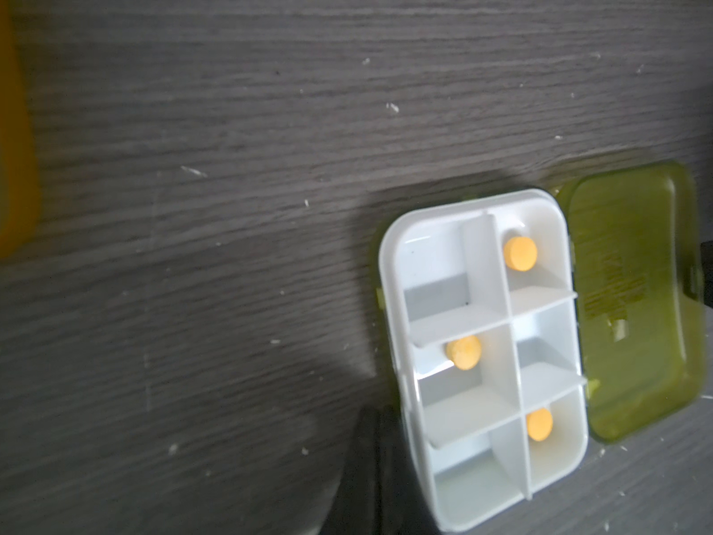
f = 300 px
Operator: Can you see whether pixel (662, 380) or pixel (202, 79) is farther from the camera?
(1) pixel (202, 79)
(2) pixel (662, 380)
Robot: 2
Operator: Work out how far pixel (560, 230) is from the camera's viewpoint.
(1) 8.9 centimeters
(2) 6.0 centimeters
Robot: 1
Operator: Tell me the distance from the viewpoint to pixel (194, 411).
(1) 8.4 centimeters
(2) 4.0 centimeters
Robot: 1
